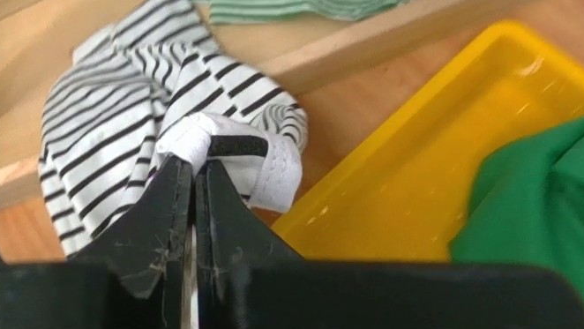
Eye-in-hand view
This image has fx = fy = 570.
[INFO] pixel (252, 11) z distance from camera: 53 cm
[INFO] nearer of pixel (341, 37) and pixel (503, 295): Pixel (503, 295)
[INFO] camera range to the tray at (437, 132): 48 cm
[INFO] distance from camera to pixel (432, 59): 50 cm
